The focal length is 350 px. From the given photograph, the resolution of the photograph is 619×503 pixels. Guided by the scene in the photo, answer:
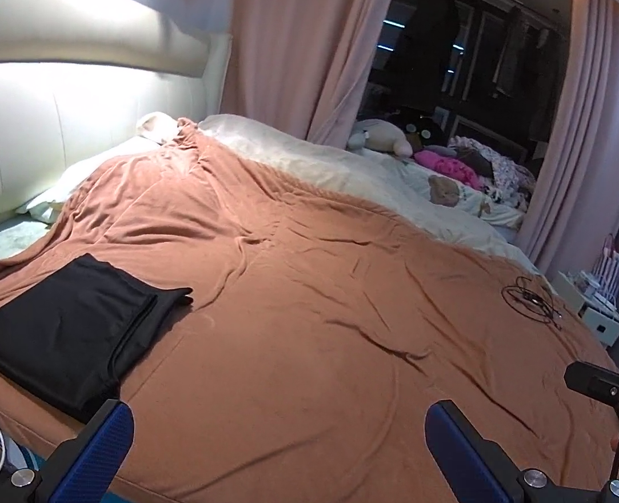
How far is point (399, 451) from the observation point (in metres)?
0.37

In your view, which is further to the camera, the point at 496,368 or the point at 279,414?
the point at 496,368

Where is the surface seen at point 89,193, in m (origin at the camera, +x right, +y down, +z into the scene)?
(-0.489, -0.147, 0.673)

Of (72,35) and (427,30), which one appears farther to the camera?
(427,30)

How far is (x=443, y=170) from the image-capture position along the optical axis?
181.3 cm

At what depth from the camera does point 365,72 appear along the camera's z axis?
1.54 metres

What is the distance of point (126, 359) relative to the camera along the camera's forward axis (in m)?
0.38

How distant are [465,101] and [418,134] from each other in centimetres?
58.3

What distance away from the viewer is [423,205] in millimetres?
1432

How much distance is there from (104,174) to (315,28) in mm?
1274

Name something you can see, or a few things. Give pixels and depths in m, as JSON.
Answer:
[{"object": "bedspread", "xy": [302, 303], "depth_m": 0.642}]

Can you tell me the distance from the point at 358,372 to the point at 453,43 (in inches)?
85.34

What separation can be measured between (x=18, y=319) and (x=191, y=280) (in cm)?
31.4

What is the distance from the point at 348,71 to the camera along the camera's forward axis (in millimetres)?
1498

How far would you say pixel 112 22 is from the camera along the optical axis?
781mm

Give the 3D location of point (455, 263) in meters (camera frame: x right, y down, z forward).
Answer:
(0.472, 0.029, 1.066)

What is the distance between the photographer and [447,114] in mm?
2291

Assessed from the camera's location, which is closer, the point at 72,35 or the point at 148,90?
the point at 72,35
